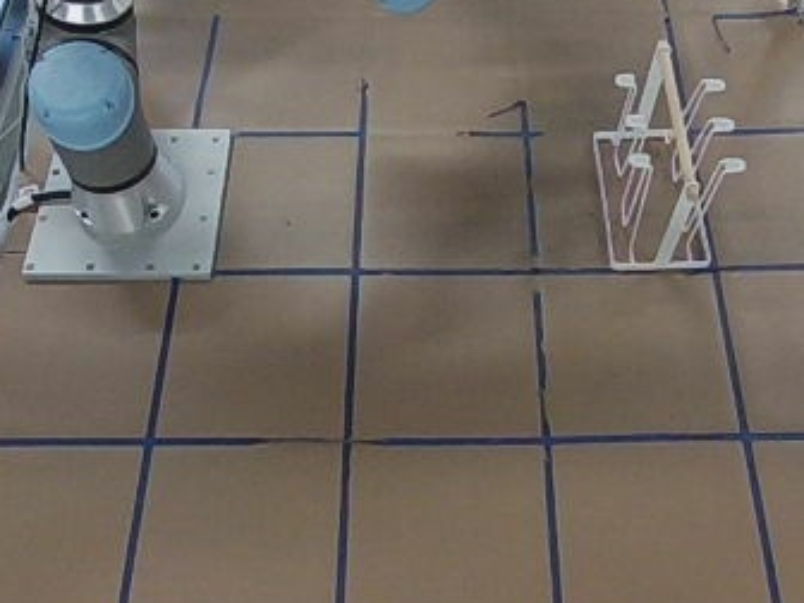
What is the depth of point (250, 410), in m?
1.084
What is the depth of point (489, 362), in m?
1.114
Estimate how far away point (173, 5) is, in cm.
143.8
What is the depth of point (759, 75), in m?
1.347
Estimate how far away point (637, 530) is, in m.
1.005
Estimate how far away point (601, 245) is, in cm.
119.4
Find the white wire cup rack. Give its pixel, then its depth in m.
(652, 223), 1.202 m
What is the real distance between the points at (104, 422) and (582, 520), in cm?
58.6
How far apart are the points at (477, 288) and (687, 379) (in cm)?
29.1
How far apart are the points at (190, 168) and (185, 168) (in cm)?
2.2
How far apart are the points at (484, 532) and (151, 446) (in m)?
0.410
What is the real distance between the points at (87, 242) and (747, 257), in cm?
88.7
